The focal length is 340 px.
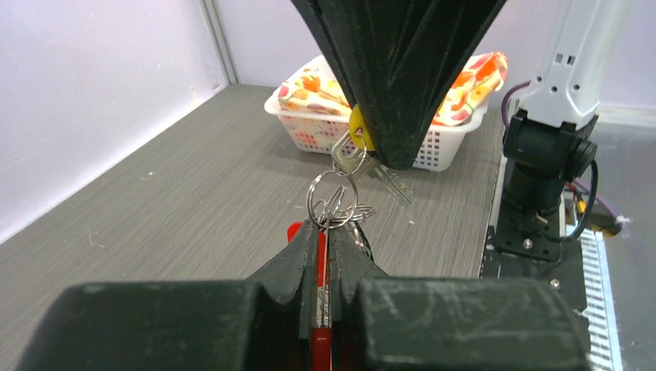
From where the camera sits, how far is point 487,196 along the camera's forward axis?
1.600 feet

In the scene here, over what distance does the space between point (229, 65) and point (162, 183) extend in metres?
0.458

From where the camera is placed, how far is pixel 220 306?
3.3cm

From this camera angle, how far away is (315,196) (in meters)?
0.535

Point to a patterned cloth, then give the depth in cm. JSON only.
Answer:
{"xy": [310, 83], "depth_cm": 52.5}

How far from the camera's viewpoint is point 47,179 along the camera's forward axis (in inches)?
24.06

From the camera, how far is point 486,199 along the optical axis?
48.3 centimetres

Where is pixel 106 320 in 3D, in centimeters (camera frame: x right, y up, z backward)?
(-2.1, -1.3, -3.2)

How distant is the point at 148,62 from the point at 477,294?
2.845ft

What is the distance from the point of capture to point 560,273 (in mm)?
378

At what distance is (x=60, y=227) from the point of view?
55.5cm

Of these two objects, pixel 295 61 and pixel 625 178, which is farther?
pixel 295 61

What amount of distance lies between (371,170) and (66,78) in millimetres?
709

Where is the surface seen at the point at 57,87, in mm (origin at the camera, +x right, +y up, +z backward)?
(-489, 181, -598)

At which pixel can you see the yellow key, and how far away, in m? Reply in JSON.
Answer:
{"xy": [357, 133], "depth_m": 0.133}

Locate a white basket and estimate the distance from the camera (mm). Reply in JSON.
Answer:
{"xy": [310, 133], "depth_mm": 573}

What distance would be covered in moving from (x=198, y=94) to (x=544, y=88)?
0.790 metres

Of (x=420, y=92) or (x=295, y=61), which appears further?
(x=295, y=61)

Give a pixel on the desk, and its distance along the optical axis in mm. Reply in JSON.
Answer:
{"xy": [179, 201], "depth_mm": 570}

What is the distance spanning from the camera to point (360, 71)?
0.110m

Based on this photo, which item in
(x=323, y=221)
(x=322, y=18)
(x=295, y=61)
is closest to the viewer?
(x=322, y=18)

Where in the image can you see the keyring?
(320, 344)
